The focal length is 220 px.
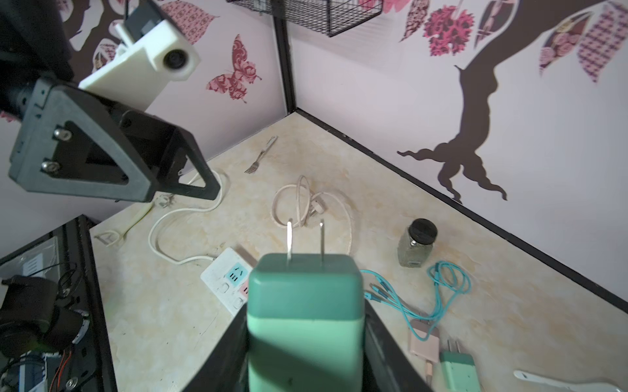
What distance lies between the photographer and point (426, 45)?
444 mm

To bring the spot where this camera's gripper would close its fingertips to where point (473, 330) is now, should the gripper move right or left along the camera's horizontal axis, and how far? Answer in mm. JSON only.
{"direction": "right", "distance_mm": 285}

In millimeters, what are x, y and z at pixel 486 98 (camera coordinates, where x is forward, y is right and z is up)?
(416, 344, 156)

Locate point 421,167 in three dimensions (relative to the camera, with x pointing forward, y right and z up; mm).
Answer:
(587, 311, 47)

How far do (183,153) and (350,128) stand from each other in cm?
58.1

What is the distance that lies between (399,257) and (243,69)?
0.673m

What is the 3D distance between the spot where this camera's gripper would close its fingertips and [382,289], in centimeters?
38.7

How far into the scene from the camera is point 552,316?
372mm

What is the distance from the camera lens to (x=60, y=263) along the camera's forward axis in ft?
1.671

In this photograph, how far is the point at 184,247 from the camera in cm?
51.6

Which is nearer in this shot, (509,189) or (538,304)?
(538,304)

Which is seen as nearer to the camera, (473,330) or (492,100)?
(473,330)

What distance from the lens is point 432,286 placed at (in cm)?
41.8

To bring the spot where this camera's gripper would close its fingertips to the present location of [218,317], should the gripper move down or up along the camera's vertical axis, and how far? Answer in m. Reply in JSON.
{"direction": "down", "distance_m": 0.182}

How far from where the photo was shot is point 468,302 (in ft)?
1.299

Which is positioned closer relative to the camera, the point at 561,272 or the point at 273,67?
the point at 561,272

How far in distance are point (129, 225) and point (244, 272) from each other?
365mm

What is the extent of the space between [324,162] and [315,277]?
58.9cm

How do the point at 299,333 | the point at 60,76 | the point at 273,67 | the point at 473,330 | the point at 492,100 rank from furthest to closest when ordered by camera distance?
the point at 273,67 > the point at 492,100 > the point at 473,330 > the point at 60,76 > the point at 299,333

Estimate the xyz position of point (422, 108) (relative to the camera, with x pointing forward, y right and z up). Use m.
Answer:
(0.516, 0.275, 0.171)

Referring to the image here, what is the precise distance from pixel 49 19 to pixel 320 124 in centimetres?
67.5

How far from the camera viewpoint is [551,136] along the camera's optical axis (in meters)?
0.375

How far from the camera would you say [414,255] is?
403mm

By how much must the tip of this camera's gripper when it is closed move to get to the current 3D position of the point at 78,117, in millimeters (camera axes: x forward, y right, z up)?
(42, -140, 90)

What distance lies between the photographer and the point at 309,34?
0.652 metres

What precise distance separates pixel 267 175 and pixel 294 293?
0.580 meters

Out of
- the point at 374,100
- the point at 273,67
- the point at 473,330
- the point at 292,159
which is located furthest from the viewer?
the point at 273,67
